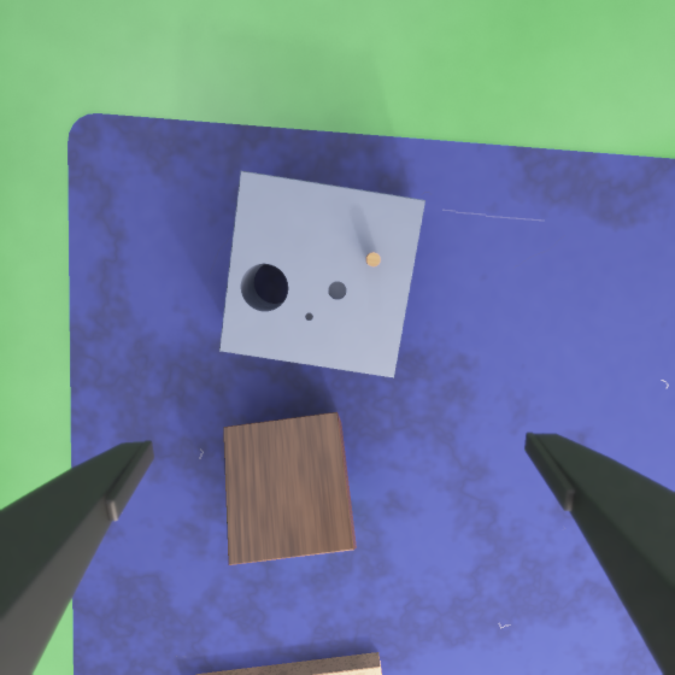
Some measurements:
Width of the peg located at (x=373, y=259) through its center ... 7 millimeters
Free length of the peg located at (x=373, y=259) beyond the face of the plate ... 12 millimeters
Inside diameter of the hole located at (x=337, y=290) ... 10 millimeters
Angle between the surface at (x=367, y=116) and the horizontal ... 0 degrees
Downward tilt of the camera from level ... 80 degrees
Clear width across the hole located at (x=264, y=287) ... 25 millimeters
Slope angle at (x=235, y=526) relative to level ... 30 degrees
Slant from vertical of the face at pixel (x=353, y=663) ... 1 degree
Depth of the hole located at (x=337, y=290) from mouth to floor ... 7 millimeters
